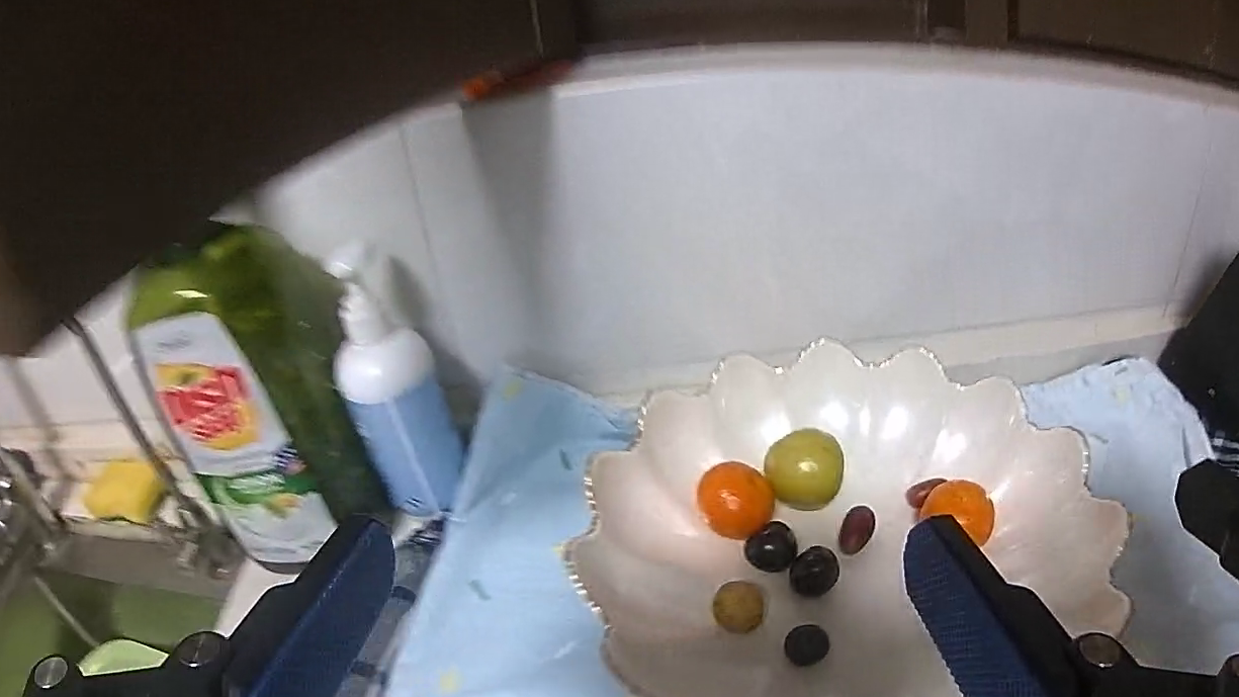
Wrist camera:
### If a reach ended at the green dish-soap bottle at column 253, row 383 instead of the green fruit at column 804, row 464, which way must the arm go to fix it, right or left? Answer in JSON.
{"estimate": "right"}

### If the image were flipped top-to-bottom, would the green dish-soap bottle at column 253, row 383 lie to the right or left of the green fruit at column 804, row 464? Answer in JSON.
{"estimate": "left"}

